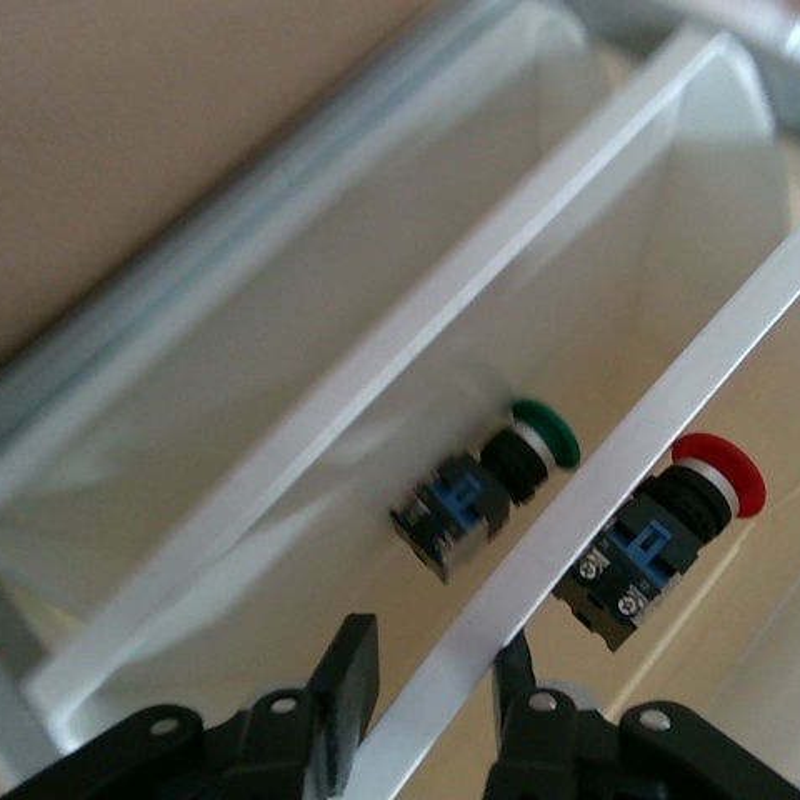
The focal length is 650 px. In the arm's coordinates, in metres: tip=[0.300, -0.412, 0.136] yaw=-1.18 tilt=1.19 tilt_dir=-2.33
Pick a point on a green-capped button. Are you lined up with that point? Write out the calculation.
Green-capped button: at (494, 482)
Going straight down, the gripper lands at: (292, 505)
Offset right in the picture ≈ 0.064 m
Offset up in the picture ≈ -0.066 m (measured in the arm's xy plane; from this camera angle, the point appears above the landing spot)
Picture right, in the arm's axes = (cos(yaw), sin(yaw)) = (cos(-1.18), sin(-1.18)) = (0.381, -0.925)
Picture up, in the arm's axes = (-sin(yaw), cos(yaw)) = (0.925, 0.381)
Move = offset right * picture right + offset up * picture up = 0.064 * (0.381, -0.925) + (-0.066) * (0.925, 0.381) = (-0.037, -0.084) m
New position = tip + move = (0.300, -0.412) + (-0.037, -0.084) = (0.263, -0.496) m
Length of the move = sqrt((-0.037)^2 + (-0.084)^2) = 0.092 m
Lined up (within 0.02 m)? 0.092 >= 0.02, so no
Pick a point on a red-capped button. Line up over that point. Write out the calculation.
Red-capped button: at (680, 527)
Going straight down, the gripper lands at: (292, 505)
Offset right in the picture ≈ 0.093 m
Offset up in the picture ≈ -0.050 m
Picture right, in the arm's axes = (cos(yaw), sin(yaw)) = (cos(-1.18), sin(-1.18)) = (0.381, -0.925)
Picture up, in the arm's axes = (-sin(yaw), cos(yaw)) = (0.925, 0.381)
Move = offset right * picture right + offset up * picture up = 0.093 * (0.381, -0.925) + (-0.050) * (0.925, 0.381) = (-0.011, -0.105) m
New position = tip + move = (0.300, -0.412) + (-0.011, -0.105) = (0.289, -0.517) m
Length of the move = sqrt((-0.011)^2 + (-0.105)^2) = 0.106 m
Lined up already (within 0.02 m)? 0.106 >= 0.02, so no
